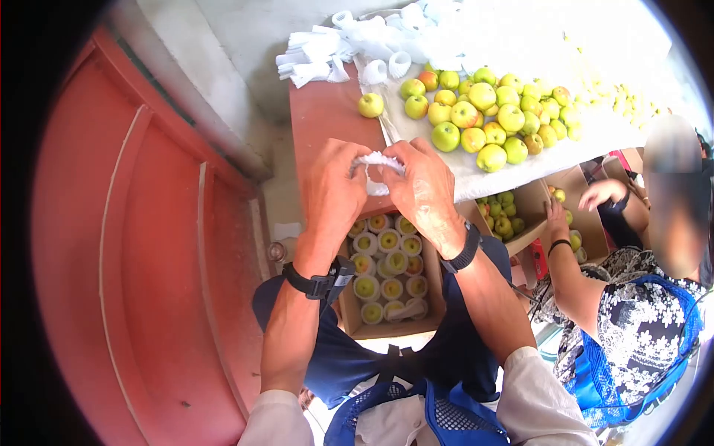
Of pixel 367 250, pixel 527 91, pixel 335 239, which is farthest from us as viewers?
pixel 367 250

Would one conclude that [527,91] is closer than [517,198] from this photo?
Yes

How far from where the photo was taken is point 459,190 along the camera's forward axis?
17.47 inches

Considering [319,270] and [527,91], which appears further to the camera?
[527,91]

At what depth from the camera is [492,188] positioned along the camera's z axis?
459 mm

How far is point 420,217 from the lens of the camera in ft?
0.895

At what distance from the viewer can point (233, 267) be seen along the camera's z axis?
60.5cm

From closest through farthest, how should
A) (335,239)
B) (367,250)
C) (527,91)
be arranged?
(335,239) < (527,91) < (367,250)

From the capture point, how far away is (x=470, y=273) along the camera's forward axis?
0.898 feet

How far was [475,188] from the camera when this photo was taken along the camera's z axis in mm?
448

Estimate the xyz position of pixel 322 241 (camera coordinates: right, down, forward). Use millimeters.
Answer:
(-69, 13, 273)

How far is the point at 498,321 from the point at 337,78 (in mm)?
731

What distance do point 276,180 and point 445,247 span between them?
38.30 inches

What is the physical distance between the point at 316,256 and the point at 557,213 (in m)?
0.719

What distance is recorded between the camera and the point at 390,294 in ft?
2.483

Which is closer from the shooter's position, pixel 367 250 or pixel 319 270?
pixel 319 270

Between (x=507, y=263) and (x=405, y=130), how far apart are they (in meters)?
0.373

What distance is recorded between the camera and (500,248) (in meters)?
0.347

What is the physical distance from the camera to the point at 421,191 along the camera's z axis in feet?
0.881

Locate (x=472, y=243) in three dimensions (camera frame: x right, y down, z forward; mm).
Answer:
(119, 16, 272)

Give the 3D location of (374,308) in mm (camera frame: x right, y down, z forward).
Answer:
(-15, 263, 738)

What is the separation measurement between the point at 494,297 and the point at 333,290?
23.5 cm

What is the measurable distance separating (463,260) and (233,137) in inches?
32.22
